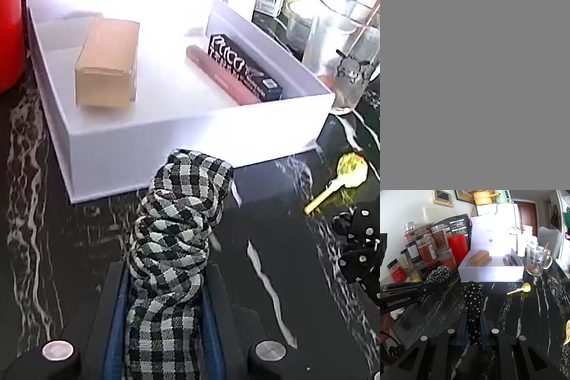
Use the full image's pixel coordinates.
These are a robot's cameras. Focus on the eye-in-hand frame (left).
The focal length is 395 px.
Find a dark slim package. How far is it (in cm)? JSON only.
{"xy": [244, 63], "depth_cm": 38.1}
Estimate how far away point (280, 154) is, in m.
0.327
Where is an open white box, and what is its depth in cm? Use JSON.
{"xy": [193, 130], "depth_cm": 26.9}
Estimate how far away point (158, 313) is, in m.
0.103
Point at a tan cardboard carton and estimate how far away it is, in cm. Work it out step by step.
Position in the image: (106, 66)
Endpoints: (75, 62), (136, 65)
Size in the image = √((136 - 75)² + (65 - 62)²) = 61 px
Actual size ≈ 4.8 cm
Distance = focal length × actual size / size in the image = 395 × 4.8 / 61 = 31.1 cm
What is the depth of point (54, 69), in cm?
38.6
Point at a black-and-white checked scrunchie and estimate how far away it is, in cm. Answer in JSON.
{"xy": [174, 253], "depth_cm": 10.8}
